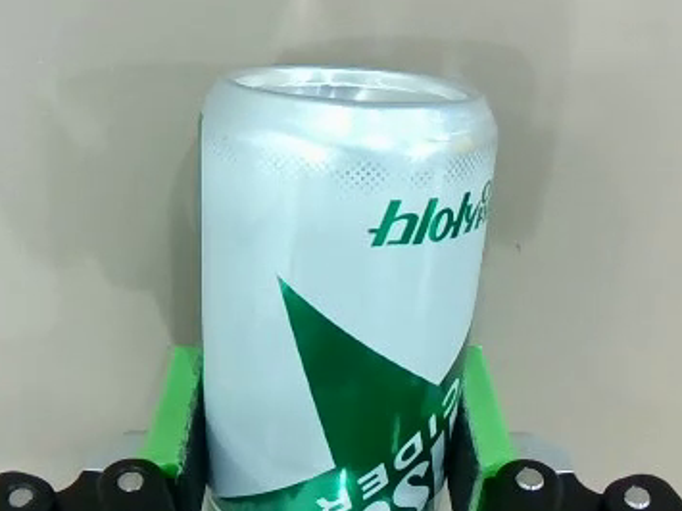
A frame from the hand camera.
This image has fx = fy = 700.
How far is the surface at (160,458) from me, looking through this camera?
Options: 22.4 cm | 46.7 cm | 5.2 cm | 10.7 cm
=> 10.7 cm
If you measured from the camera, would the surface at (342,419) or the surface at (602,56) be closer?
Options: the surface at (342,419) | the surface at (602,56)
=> the surface at (342,419)
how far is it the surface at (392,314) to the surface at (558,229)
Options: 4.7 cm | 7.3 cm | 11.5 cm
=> 7.3 cm
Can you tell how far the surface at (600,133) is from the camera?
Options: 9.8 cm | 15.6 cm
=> 15.6 cm
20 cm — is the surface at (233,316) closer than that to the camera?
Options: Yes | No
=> Yes
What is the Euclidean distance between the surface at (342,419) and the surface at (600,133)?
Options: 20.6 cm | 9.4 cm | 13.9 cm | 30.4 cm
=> 9.4 cm
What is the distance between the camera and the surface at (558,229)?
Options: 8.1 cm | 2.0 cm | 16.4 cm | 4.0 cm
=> 16.4 cm
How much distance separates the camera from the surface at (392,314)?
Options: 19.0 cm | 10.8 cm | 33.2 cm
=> 10.8 cm
